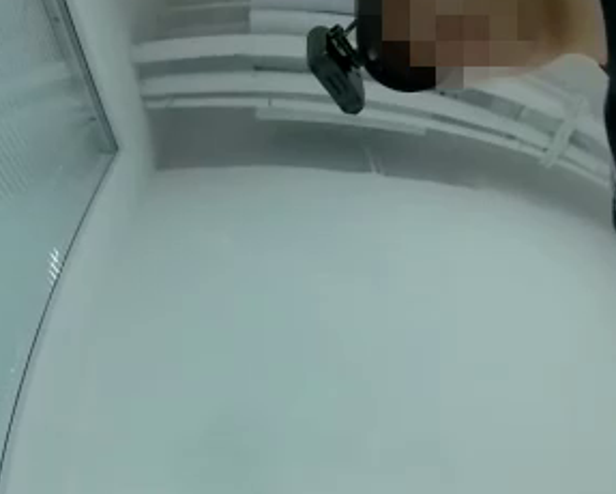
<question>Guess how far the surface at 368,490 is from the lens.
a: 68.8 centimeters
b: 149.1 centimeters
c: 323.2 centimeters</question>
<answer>a</answer>
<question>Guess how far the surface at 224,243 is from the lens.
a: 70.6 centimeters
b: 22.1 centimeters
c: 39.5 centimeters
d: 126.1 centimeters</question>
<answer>d</answer>
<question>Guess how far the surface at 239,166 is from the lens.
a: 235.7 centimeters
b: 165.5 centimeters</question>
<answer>b</answer>
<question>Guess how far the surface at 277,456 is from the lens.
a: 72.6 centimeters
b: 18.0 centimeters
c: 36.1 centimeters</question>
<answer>a</answer>
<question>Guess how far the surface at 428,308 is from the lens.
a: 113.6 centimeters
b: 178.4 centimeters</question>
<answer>a</answer>
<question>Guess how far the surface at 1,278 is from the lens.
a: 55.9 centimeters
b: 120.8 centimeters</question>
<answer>a</answer>
